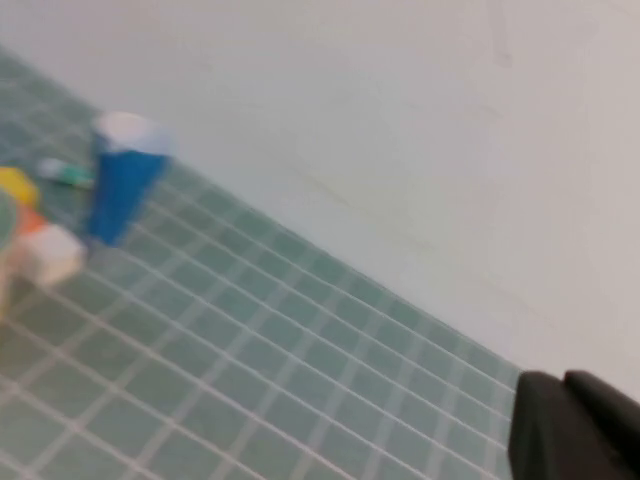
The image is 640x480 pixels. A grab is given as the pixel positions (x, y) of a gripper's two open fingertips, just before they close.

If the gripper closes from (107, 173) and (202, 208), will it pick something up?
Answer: No

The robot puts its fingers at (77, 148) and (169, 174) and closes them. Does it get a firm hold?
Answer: Yes

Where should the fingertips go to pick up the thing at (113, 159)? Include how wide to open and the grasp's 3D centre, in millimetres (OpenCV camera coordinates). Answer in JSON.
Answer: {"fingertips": [[75, 146], [171, 176]], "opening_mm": 76, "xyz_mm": [-150, -69, 487]}

